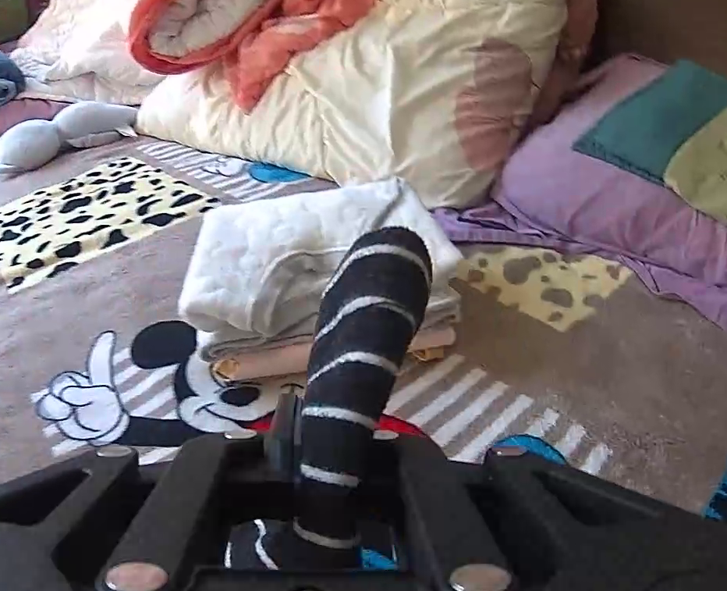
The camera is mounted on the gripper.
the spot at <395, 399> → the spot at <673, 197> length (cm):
35.3
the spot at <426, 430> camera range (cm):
38.3
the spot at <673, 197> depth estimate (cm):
52.0
